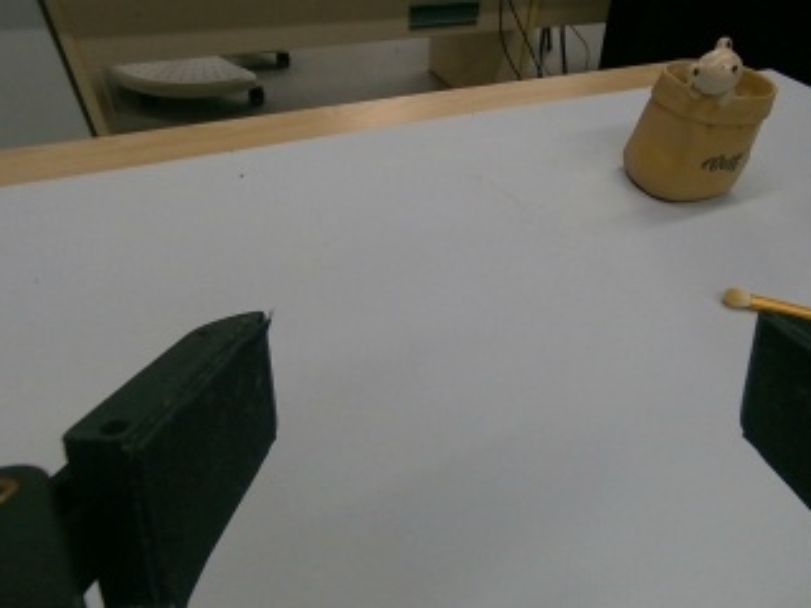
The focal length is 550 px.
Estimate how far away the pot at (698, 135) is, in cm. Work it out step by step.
Physical span ≈ 9.9 cm
Opposite edges: (665, 199), (733, 52)
Span in the image = √((733 - 665)² + (199 - 52)²) = 162 px
Distance = focal length · physical span / span in the image = 550 · 9.9 / 162 = 33.6 cm
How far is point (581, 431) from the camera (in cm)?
24.2
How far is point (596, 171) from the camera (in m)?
0.418
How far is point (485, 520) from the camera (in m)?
0.209
